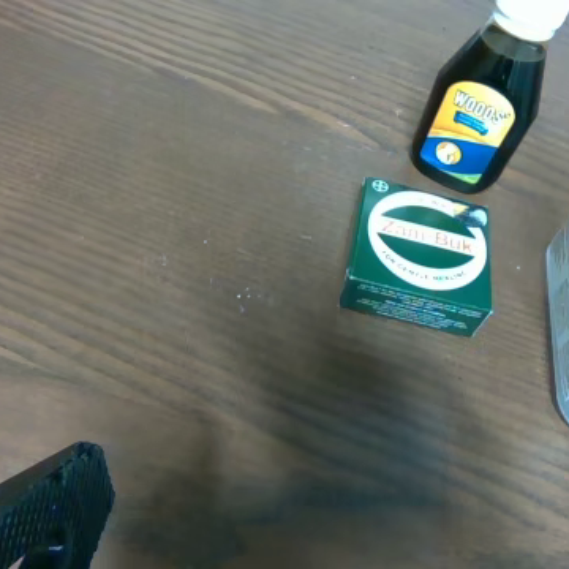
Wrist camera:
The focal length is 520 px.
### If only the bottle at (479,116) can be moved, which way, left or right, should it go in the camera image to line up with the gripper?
left

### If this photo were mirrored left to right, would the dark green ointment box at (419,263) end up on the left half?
yes

